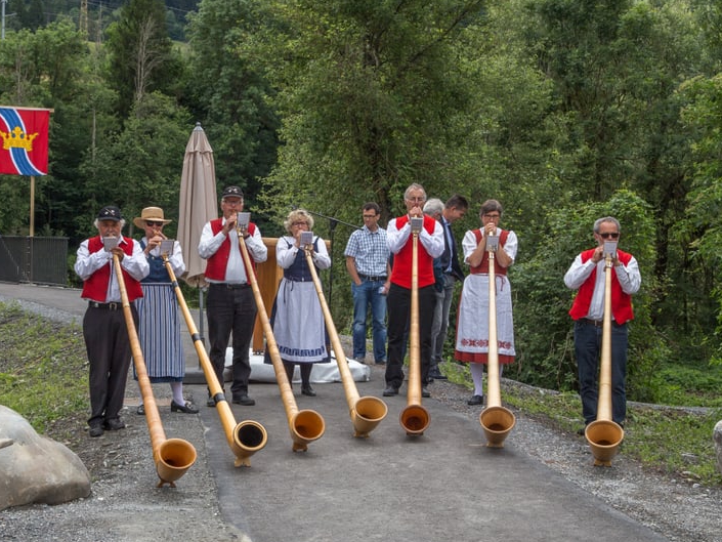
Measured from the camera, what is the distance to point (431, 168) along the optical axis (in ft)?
63.7

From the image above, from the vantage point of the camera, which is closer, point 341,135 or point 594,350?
point 594,350

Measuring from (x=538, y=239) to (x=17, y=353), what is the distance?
410 inches

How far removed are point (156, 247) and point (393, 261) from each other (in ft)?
6.80

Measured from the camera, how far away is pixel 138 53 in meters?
51.3

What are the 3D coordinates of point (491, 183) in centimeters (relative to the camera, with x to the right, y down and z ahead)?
(270, -181, 2158)

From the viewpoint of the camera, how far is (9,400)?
12.0 m

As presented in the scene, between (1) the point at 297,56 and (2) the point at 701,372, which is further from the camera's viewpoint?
(2) the point at 701,372

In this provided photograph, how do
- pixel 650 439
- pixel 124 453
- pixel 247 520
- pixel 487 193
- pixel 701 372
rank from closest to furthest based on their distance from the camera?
pixel 247 520 → pixel 124 453 → pixel 650 439 → pixel 487 193 → pixel 701 372

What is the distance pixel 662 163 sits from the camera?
96.2 feet

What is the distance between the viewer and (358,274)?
38.1ft

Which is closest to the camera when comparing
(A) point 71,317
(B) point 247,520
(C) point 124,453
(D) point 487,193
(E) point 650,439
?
(B) point 247,520

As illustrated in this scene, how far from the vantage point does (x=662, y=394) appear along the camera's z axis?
17122mm

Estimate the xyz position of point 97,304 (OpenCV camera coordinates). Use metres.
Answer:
(-2.07, 0.27, 8.08)

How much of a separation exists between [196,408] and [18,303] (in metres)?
12.4

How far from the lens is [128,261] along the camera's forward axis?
792cm

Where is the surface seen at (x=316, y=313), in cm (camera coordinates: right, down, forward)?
(-40, 38, 935)

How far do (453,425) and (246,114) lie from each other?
41.8 meters

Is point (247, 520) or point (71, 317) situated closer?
point (247, 520)

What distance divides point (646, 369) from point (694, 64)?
16.5 meters

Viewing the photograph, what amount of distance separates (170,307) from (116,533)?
12.3ft

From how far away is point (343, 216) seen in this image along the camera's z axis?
63.7 feet

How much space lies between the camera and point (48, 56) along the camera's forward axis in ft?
165
